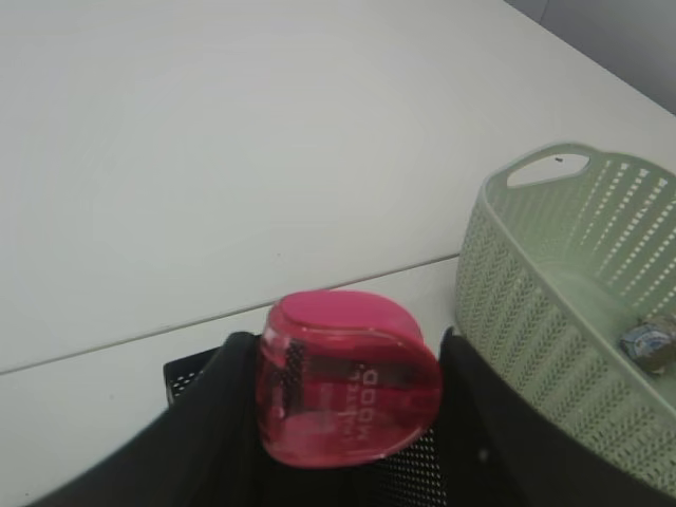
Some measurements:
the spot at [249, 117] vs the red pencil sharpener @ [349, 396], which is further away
The spot at [249, 117]
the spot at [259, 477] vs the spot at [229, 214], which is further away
The spot at [229, 214]
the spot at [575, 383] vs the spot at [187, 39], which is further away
The spot at [187, 39]
